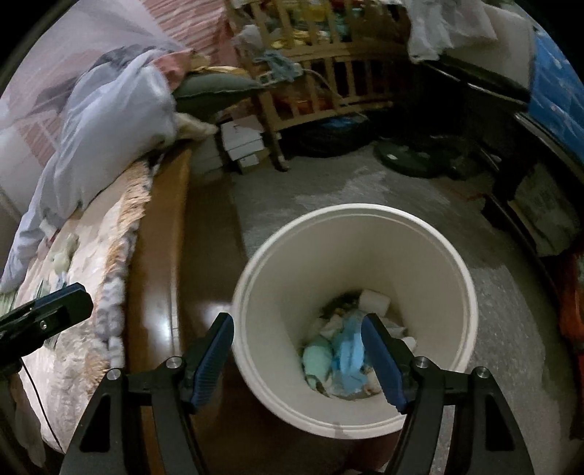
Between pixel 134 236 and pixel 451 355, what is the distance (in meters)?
0.37

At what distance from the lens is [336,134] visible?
2.823 feet

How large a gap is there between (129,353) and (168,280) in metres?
0.07

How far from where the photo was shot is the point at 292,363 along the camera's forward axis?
33.4 cm

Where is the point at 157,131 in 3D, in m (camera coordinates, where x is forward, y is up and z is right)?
(0.276, 0.207, -0.223)

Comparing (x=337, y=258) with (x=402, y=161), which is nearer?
(x=337, y=258)

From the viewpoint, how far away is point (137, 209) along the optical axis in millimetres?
246

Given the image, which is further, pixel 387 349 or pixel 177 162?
pixel 177 162

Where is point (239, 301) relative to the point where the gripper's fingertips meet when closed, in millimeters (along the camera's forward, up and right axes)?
(111, -11, -61)

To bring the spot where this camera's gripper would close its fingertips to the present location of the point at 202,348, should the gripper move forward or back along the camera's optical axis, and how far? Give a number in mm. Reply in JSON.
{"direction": "back", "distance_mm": 46}

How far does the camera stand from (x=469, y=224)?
0.61 meters

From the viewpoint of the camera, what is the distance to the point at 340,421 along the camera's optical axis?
16.2cm

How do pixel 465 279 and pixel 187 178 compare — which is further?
pixel 187 178

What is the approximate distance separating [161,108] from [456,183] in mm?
1009

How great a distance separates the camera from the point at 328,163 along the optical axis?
0.94m

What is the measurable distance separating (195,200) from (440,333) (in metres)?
0.38

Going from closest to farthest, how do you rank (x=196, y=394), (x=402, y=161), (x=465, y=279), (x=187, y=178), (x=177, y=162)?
(x=196, y=394)
(x=465, y=279)
(x=187, y=178)
(x=177, y=162)
(x=402, y=161)

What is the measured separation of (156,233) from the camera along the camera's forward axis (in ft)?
0.70

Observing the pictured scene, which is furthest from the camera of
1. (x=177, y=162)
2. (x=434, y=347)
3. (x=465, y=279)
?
(x=177, y=162)

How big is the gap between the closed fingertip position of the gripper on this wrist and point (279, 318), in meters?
0.21

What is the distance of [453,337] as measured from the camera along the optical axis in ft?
0.61

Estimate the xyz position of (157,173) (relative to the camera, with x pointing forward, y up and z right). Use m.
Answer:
(0.313, 0.146, -0.233)

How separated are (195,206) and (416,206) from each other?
0.72 metres

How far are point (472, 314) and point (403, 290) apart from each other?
0.18 meters

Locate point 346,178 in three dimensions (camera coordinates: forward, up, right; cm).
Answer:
(86.5, 32.9, 21.3)

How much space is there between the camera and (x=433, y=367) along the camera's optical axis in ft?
0.22

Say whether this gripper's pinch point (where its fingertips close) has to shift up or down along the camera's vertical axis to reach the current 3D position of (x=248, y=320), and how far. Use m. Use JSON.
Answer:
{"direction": "down", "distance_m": 0.033}
